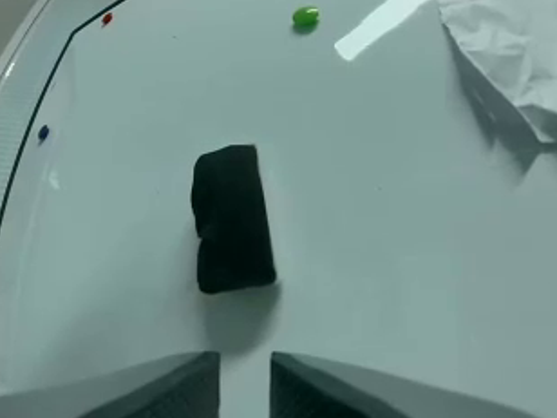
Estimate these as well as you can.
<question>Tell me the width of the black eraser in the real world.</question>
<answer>2.0 inches.</answer>
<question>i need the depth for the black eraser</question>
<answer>7.0 inches.</answer>
